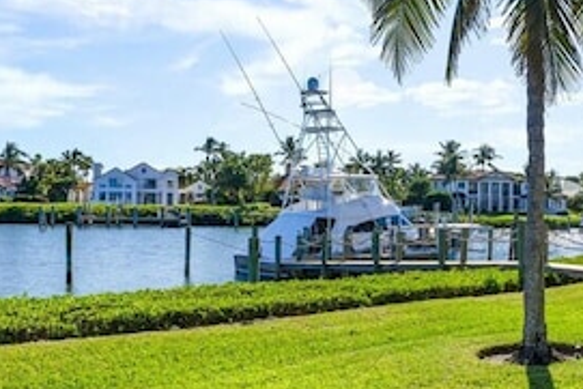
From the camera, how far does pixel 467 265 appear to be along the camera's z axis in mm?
20895

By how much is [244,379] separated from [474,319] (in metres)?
4.64

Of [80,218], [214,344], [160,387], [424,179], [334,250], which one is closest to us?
[160,387]

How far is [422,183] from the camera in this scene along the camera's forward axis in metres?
74.6

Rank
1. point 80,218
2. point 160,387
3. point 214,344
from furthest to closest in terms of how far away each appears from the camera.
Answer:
point 80,218 → point 214,344 → point 160,387

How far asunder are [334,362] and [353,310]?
4.78 m

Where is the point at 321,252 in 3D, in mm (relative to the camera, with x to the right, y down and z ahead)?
(1004, 1842, 24283)

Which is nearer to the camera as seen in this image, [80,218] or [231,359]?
[231,359]

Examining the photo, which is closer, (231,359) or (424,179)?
(231,359)

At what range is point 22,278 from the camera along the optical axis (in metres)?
28.9

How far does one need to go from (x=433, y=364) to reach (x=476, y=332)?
236cm

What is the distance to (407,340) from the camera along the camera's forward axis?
9420 mm

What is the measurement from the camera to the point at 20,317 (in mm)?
10852

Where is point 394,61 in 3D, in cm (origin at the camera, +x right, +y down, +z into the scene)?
(121, -154, 884)

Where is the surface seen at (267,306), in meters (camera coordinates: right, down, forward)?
(-0.35, 1.81, 12.43)

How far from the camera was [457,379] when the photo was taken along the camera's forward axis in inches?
279

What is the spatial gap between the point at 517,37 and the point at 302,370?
4.43 metres

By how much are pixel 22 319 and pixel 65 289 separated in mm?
15009

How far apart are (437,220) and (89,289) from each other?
16.5 m

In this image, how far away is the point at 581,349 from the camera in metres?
8.29

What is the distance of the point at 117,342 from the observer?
32.1 ft

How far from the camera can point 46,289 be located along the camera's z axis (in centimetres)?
2579

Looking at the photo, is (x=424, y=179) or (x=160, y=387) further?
(x=424, y=179)
